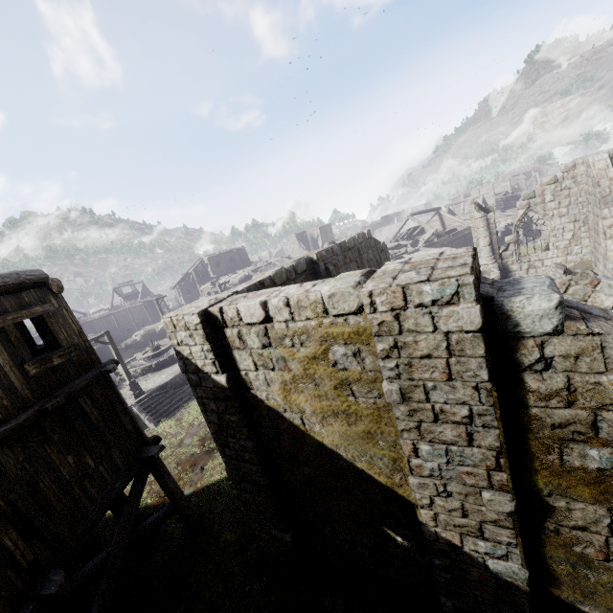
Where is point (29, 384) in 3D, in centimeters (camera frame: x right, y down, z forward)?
(-612, 172, 677)

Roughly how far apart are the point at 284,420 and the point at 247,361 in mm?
1425

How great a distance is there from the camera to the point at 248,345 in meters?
5.85

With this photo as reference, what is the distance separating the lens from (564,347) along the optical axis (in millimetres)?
3381

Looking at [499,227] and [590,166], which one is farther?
[499,227]

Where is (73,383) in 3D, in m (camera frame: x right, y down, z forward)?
(-5.82, 1.93, 7.65)

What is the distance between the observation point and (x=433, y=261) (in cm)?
412

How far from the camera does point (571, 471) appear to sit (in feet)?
12.4

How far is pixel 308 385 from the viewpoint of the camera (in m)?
5.49

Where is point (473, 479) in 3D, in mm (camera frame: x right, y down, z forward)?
(2269, 2347, 4160)

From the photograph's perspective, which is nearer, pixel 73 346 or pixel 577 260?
pixel 73 346

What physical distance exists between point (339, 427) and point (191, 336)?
3.42 m

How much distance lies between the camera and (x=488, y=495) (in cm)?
408

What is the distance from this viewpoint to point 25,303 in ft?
23.6

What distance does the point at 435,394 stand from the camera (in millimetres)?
3967

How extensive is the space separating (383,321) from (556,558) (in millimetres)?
4227

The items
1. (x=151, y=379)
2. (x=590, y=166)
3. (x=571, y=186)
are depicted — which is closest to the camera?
(x=590, y=166)

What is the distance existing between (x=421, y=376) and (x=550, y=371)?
1396 millimetres

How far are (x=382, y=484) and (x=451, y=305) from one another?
3728 millimetres

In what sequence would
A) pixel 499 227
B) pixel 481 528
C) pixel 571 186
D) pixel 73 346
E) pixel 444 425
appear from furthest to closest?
pixel 499 227 → pixel 571 186 → pixel 73 346 → pixel 481 528 → pixel 444 425

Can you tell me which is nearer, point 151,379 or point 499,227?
point 151,379

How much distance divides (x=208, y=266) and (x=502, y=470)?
1854 inches

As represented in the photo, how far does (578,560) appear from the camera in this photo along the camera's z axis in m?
4.18
